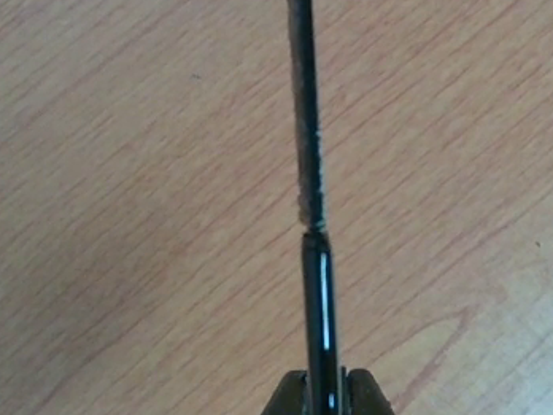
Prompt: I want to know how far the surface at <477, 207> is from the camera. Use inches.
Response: 6.0 in.

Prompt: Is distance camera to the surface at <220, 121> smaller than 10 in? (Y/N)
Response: Y

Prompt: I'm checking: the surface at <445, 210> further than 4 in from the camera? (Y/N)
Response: Y

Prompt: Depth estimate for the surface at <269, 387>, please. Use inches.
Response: It's about 6.0 in away.

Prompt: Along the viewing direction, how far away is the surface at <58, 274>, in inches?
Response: 6.1 in.

